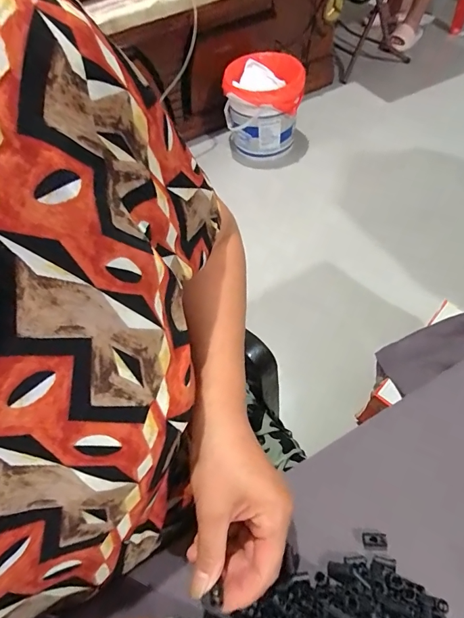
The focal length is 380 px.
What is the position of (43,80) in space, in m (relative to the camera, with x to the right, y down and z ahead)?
(-0.087, -0.106, 0.176)

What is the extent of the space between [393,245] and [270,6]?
105.4 cm

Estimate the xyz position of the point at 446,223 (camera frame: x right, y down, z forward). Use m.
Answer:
(0.853, -0.340, 1.502)

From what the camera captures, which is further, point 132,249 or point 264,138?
point 264,138

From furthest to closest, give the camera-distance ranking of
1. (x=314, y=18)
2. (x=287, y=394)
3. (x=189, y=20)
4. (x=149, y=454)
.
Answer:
(x=314, y=18)
(x=189, y=20)
(x=287, y=394)
(x=149, y=454)

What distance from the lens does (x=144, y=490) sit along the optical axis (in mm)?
262

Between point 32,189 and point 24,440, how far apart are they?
0.433 feet

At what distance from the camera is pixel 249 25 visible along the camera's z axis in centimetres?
147.8

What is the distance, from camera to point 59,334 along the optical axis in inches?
7.89

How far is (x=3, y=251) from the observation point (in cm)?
17.8

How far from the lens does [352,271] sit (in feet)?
3.597

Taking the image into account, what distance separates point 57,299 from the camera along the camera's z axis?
19.6 centimetres

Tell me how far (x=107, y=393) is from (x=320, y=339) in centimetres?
75.1

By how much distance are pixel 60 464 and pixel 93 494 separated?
3.2 centimetres

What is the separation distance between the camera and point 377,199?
1.618 metres

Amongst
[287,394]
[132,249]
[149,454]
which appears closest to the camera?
[132,249]

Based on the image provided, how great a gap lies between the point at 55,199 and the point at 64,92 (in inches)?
2.10

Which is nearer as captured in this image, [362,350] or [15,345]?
[15,345]

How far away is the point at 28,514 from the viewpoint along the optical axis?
0.723 feet

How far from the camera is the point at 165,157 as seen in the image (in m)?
0.249

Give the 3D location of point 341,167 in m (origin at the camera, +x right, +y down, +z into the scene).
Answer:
(0.495, -0.639, 1.704)

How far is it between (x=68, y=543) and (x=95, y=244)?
0.650 ft
